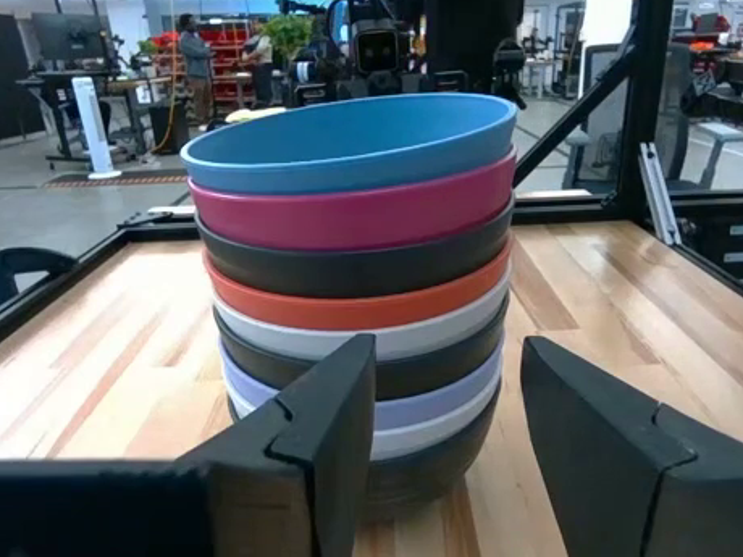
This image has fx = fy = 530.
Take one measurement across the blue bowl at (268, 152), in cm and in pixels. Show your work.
Physical size ≈ 12.8 cm
Edge pixels: (184, 164), (513, 127)
Apparent size = √((513 − 184)² + (164 − 127)²) = 331 px
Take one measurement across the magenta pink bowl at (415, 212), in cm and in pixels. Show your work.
Physical size ≈ 12.1 cm
Edge pixels: (204, 222), (511, 191)
Apparent size = √((511 − 204)² + (222 − 191)²) = 309 px
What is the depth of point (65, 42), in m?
4.77
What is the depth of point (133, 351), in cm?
47.0
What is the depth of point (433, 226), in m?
0.19
